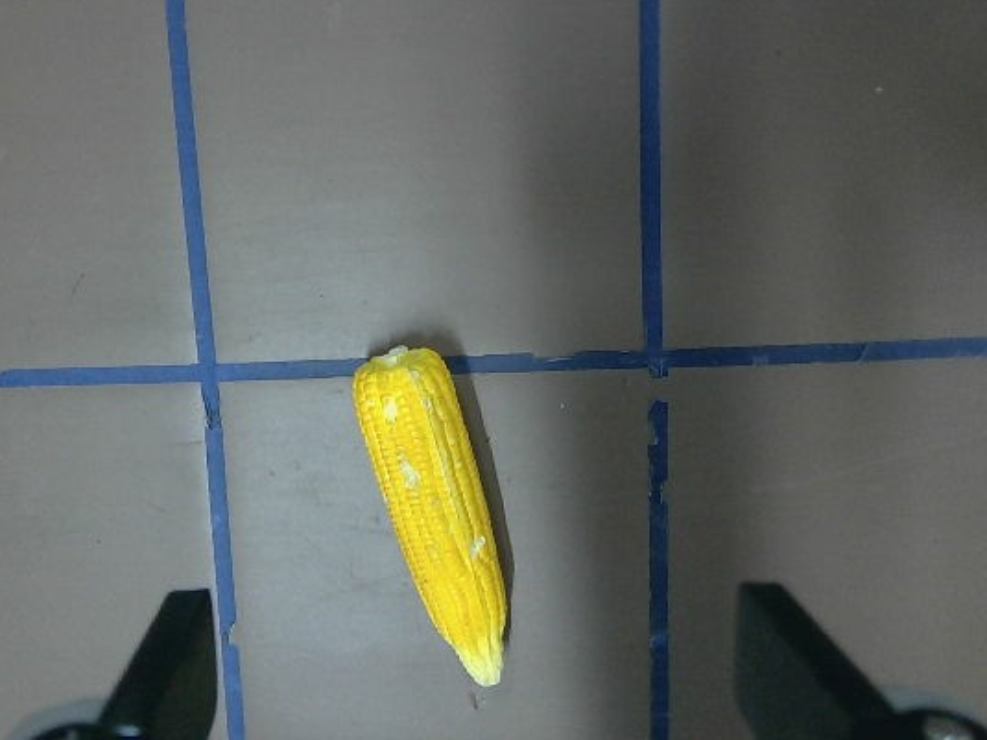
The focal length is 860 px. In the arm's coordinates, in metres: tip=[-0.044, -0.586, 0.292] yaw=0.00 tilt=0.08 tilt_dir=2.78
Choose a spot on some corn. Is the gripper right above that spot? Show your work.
Corn: at (434, 510)
Where the gripper would land: (473, 363)
Offset right in the image ≈ -0.020 m
Offset up in the image ≈ -0.064 m
Image right, in the arm's axes = (cos(yaw), sin(yaw)) = (cos(0.00), sin(0.00)) = (1.000, 0.000)
Image up, in the arm's axes = (-sin(yaw), cos(yaw)) = (0.000, 1.000)
Move = offset right × image right + offset up × image up = -0.020 × (1.000, 0.000) + (-0.064) × (0.000, 1.000) = (-0.020, -0.064) m
New position = tip + move = (-0.044, -0.586) + (-0.020, -0.064) = (-0.064, -0.650) m
Length of the move = √((-0.020)² + (-0.064)²) = 0.067 m
Lined up (within 0.02 m)? 0.067 ≥ 0.02, so no
